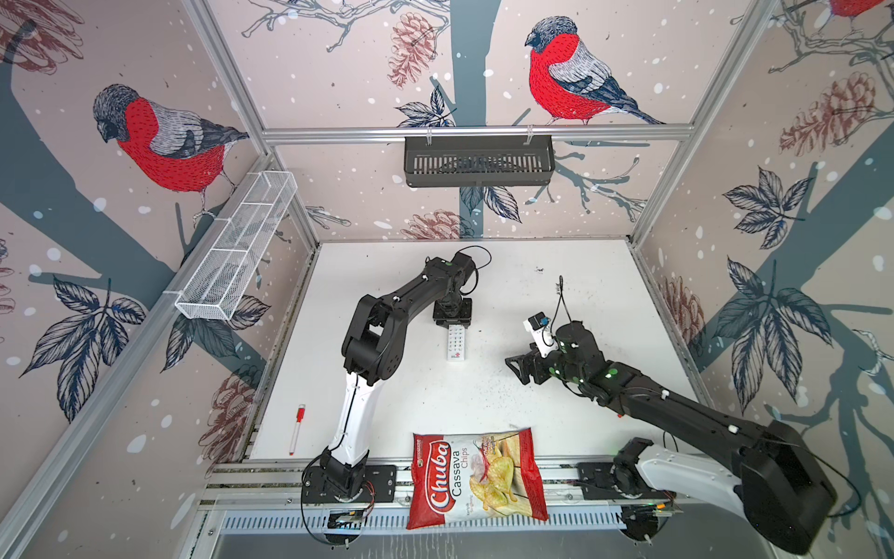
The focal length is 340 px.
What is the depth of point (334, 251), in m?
1.259
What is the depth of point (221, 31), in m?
0.788
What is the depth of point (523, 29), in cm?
80.5
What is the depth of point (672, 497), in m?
0.720
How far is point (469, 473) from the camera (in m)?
0.717
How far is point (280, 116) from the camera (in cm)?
95.2
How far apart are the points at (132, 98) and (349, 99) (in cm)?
45.2
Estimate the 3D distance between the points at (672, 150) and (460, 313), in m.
0.799
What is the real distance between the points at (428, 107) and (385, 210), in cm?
40.1
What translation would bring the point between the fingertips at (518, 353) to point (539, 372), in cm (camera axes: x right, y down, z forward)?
2.8, 1.6, -10.4
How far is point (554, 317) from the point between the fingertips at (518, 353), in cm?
15.7
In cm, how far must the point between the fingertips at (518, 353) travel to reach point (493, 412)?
16.5
